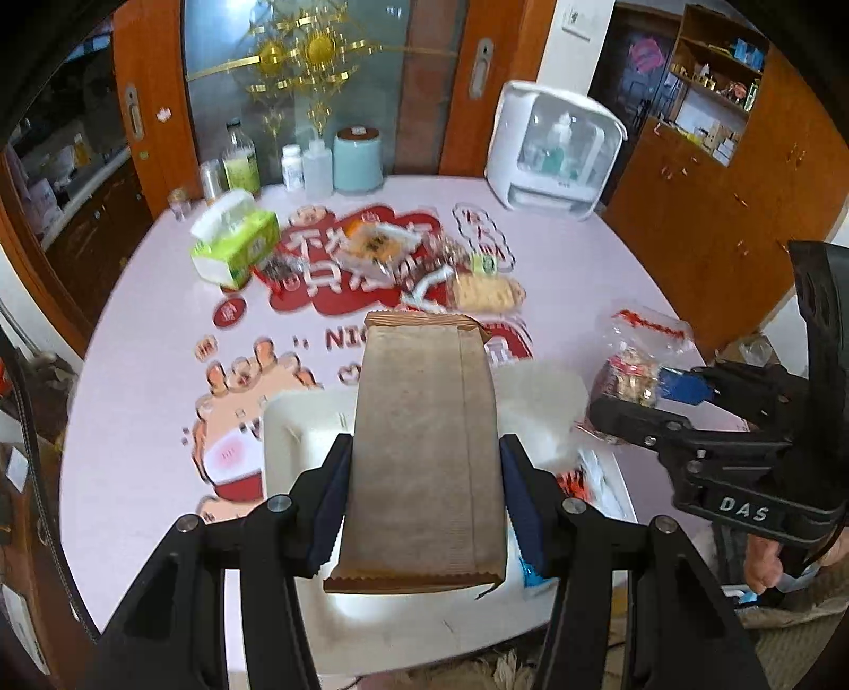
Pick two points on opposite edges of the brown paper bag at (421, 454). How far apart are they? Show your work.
Real size ≈ 5.1 cm
Opposite edges: (353, 452), (499, 458)
Apparent size = sqrt((499 - 353)^2 + (458 - 452)^2) = 146 px
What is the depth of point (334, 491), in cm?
8.9
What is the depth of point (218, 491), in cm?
28.6
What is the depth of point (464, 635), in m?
0.23
